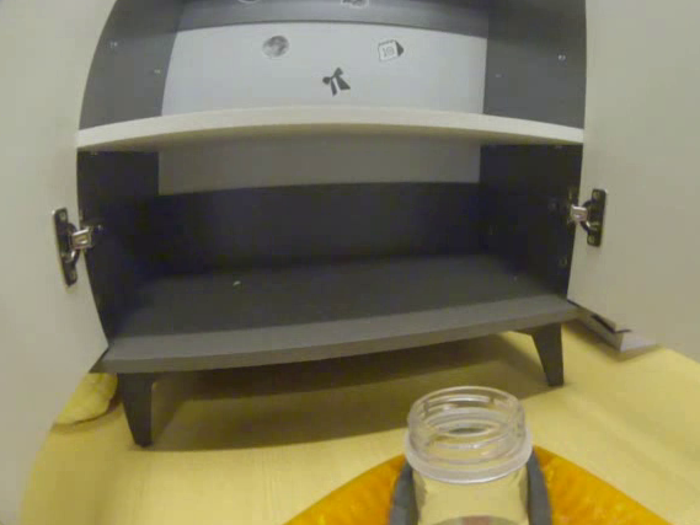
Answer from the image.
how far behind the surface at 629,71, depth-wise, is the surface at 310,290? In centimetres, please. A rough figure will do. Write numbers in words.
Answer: nineteen centimetres
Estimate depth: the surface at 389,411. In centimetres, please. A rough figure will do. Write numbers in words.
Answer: forty-one centimetres
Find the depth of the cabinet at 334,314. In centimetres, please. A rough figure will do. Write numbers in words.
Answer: thirty-seven centimetres
